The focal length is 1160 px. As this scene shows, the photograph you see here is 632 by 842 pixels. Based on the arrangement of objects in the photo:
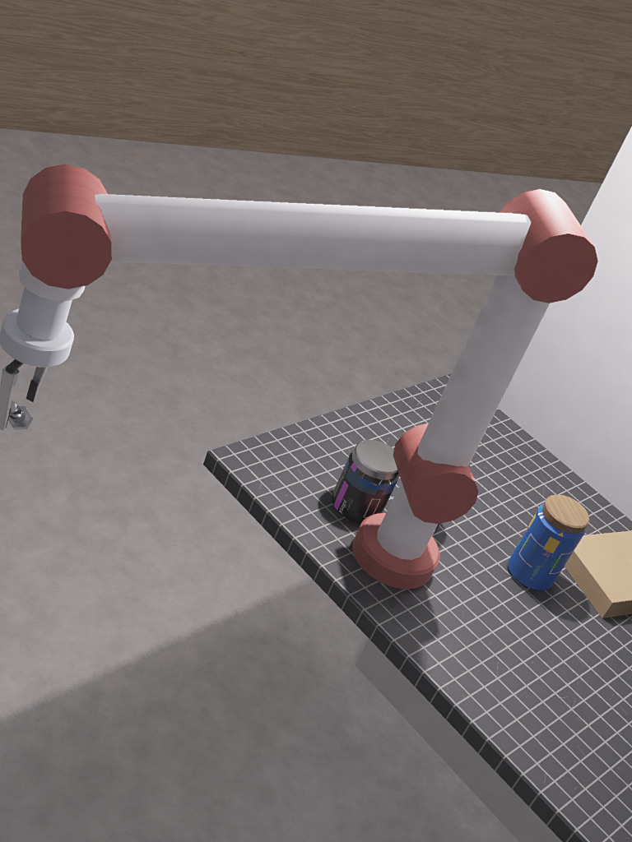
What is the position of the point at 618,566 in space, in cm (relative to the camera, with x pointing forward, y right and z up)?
(169.8, 44.4, -21.5)

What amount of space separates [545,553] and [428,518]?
0.213 metres

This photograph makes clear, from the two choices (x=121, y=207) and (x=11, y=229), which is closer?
(x=121, y=207)

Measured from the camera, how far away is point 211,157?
182.19 inches

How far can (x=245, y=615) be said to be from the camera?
9.031 feet

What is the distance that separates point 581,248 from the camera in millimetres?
1261

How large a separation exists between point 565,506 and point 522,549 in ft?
0.290

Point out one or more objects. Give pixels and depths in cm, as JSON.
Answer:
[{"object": "jar", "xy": [548, 542], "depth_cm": 159.4}]

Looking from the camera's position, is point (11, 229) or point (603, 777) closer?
point (603, 777)

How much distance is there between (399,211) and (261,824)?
1.506 m

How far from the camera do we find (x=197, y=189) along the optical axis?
437.6 cm

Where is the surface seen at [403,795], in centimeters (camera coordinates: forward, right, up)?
(248.9, 18.9, -80.7)

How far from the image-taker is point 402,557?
1.556m

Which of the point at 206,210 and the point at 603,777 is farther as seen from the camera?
the point at 603,777

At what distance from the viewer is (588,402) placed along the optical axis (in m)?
2.113

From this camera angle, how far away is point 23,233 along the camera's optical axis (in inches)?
44.99

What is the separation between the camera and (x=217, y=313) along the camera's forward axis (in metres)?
3.745

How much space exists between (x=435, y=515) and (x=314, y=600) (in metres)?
1.418
